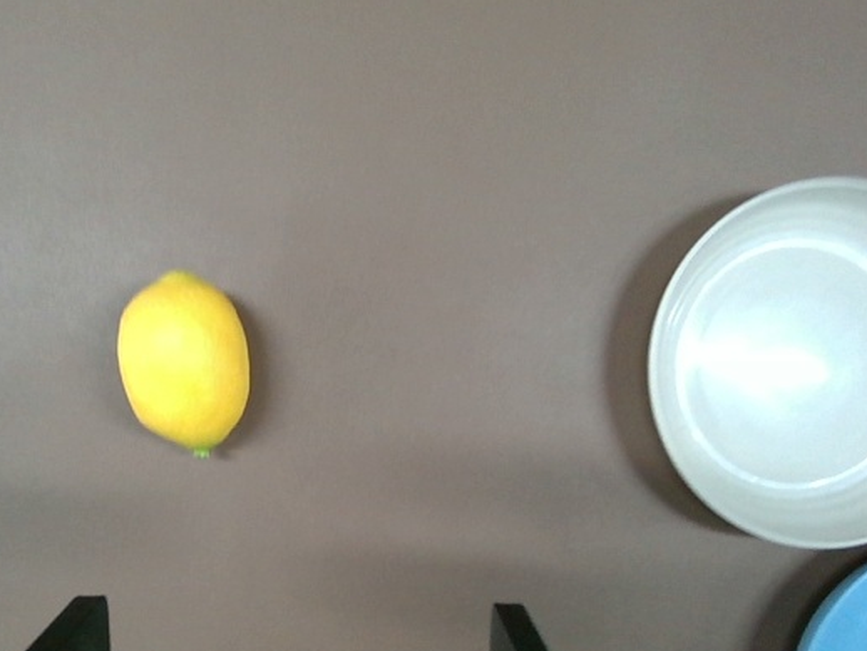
Alignment to the lemon at pixel column 184, row 362, two components please: lateral and vertical.
A) right: 62 millimetres / down: 62 millimetres
B) left: 62 millimetres / down: 62 millimetres
C) left: 62 millimetres / up: 62 millimetres
D) right: 62 millimetres / up: 62 millimetres

C

Depth of the lemon at pixel column 184, row 362 from the viewer?
A) 299 millimetres
B) 653 millimetres
C) 63 millimetres
D) 137 millimetres

A

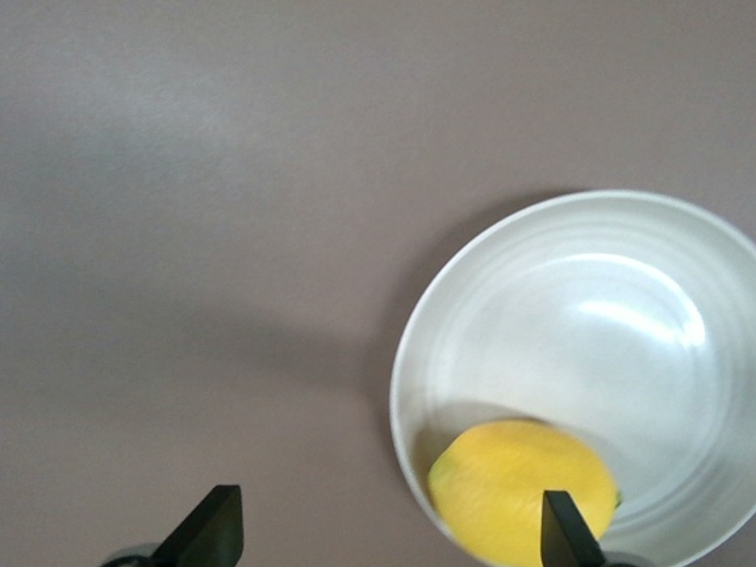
Alignment to the plates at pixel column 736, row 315, two components please: lateral and vertical.
A) right: 163 millimetres / down: 58 millimetres
B) left: 163 millimetres / down: 58 millimetres
C) left: 163 millimetres / up: 58 millimetres
D) right: 163 millimetres / up: 58 millimetres

D

Depth of the plates from the viewer?
A) 175 millimetres
B) 248 millimetres

B

